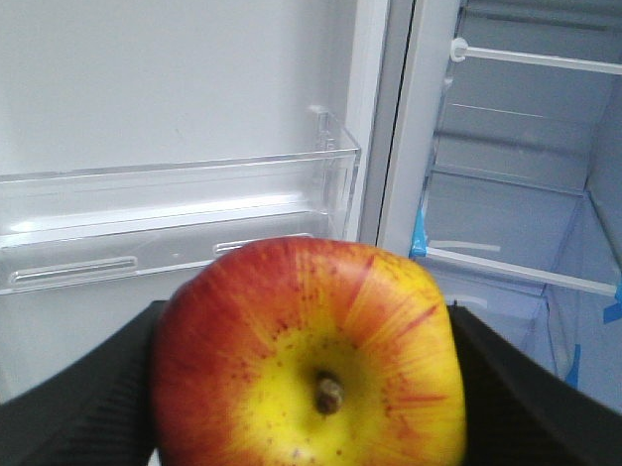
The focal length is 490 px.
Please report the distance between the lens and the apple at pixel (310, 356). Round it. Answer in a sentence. It's about 9 cm away.
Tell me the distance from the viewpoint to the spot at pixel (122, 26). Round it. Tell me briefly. About 34 cm.
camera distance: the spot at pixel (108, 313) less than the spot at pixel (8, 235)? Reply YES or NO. NO.
